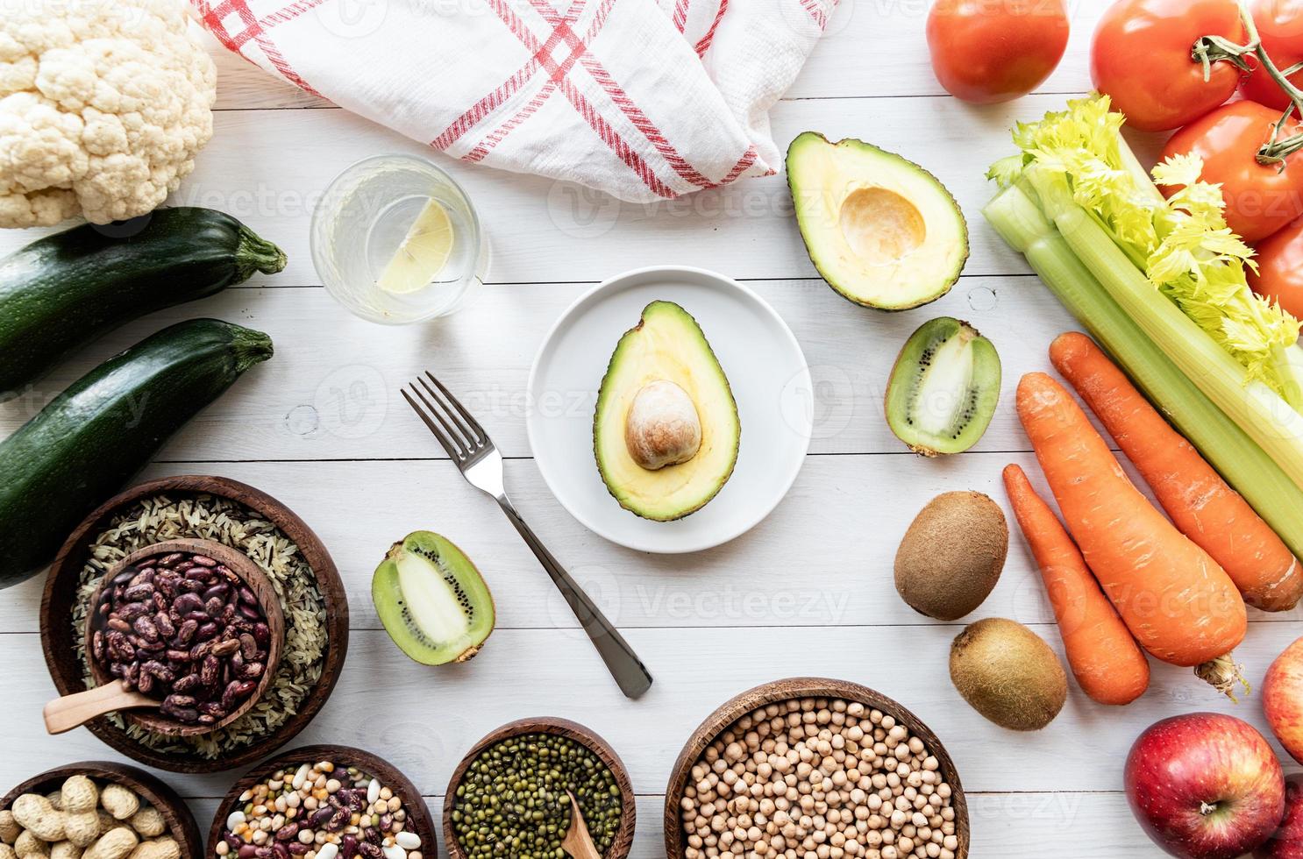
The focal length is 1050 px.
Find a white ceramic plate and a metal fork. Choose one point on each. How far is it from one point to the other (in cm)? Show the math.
White ceramic plate: pixel (750, 379), depth ≈ 53.7 cm
Metal fork: pixel (491, 484), depth ≈ 53.9 cm
Gap in the image plane ≈ 14.3 cm
Depth gap = 53.9 - 53.7 = 0.2 cm
Straight-line distance = sqrt(gap in the image plane^2 + depth gap^2) = sqrt(14.3^2 + 0.2^2) = 14.3 cm
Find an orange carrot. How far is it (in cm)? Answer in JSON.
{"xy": [1133, 543], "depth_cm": 53.1}
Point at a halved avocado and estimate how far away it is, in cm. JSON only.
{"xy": [666, 419], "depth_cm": 47.4}
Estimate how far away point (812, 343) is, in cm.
55.2
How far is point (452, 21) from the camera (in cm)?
52.1
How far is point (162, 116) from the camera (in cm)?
48.5
